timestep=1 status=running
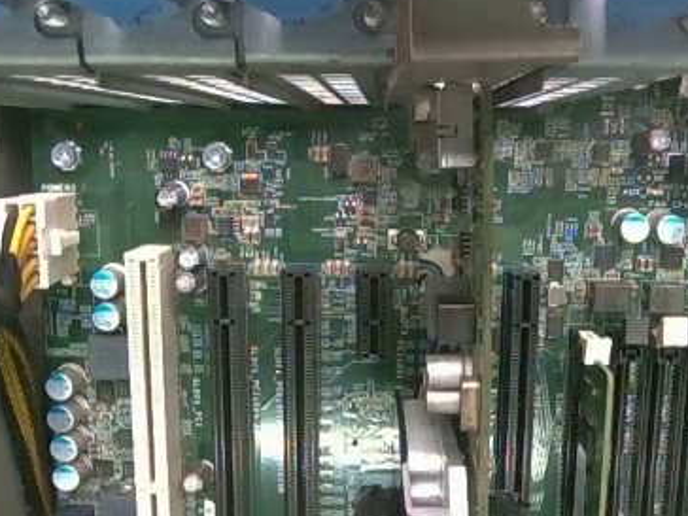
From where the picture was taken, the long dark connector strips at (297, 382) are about 21.6cm away.
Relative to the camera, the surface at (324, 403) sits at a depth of 21.7cm.
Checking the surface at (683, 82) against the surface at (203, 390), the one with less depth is the surface at (683, 82).
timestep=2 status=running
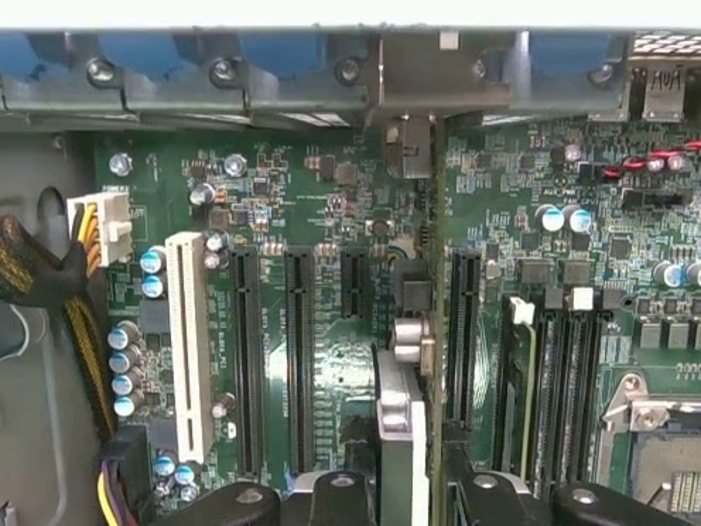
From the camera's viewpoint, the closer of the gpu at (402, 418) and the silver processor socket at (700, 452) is the gpu.
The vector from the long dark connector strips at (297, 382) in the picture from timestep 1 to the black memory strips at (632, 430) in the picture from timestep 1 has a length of 9.8cm.
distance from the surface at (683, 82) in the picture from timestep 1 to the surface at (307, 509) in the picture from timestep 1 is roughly 15.8cm
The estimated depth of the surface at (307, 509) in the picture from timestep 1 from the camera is 22.1cm.
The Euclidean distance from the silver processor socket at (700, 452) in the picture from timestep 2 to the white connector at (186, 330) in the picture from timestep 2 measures 20.7cm.
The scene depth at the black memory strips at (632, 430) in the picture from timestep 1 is 21.0cm.
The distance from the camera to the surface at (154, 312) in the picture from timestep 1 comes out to 20.3cm.
